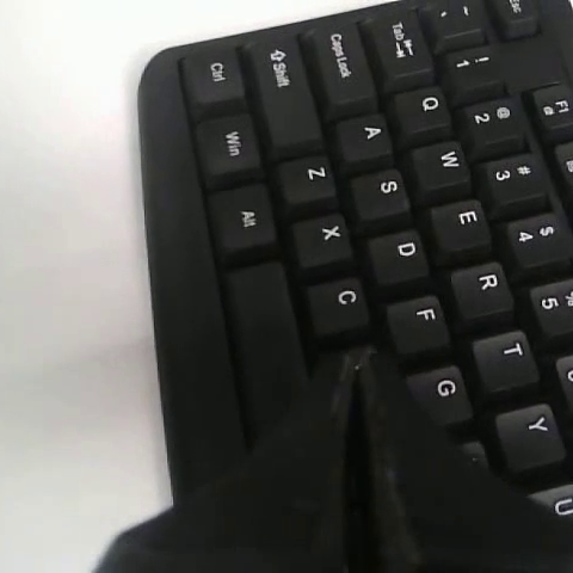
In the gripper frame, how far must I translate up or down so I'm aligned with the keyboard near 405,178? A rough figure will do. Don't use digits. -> thirty-eight millimetres up
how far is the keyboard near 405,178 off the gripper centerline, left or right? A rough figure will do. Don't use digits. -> fifteen millimetres right
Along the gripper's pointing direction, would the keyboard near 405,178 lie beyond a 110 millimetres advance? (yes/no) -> no
